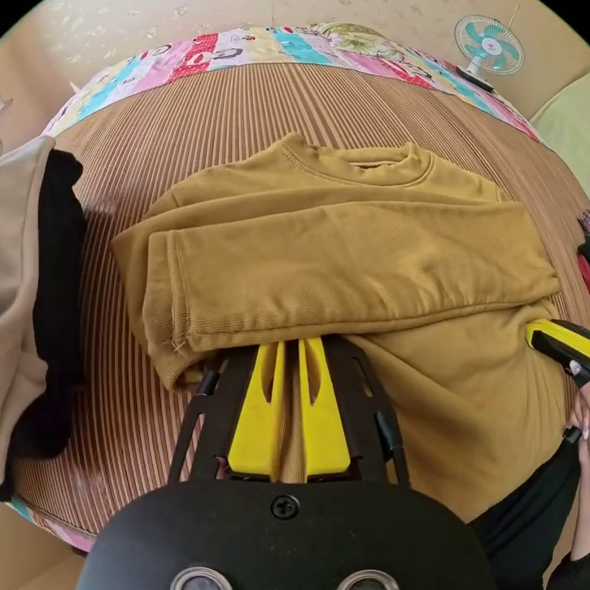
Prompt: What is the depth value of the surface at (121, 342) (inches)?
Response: 6.5 in

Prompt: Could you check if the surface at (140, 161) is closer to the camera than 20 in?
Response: yes

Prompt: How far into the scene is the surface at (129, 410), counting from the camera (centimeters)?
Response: 14.5 cm

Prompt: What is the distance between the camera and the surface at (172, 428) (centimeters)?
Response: 14.2 cm

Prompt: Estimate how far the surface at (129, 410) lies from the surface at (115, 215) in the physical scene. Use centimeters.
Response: 22.3 cm

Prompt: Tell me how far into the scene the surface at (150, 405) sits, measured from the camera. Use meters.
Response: 0.148 m

